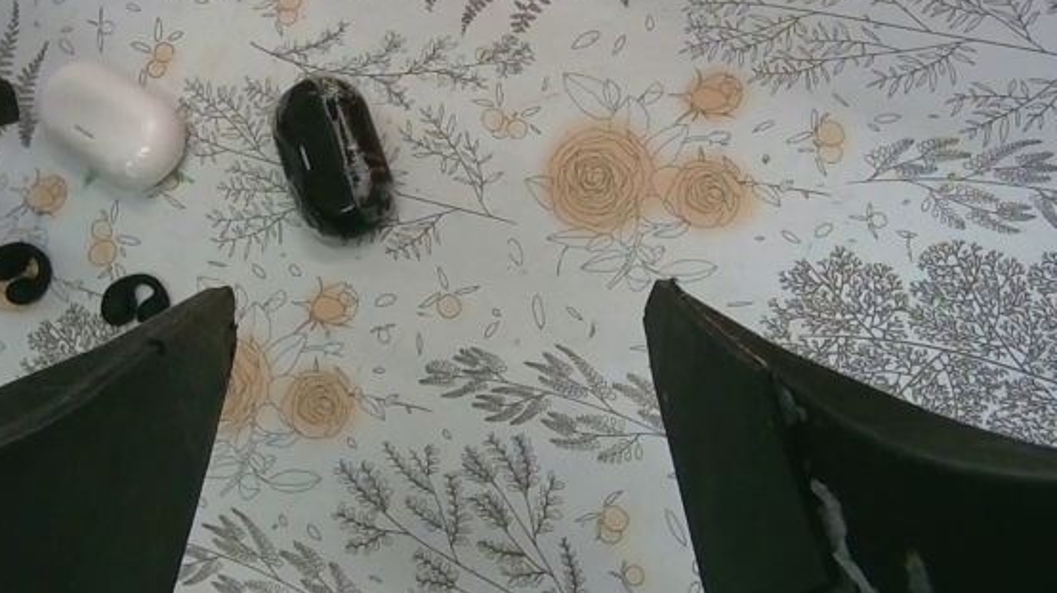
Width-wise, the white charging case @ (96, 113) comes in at 3.8 cm.
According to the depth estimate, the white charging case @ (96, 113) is 30.4 cm from the camera.
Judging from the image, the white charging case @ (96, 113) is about 6.5 cm long.
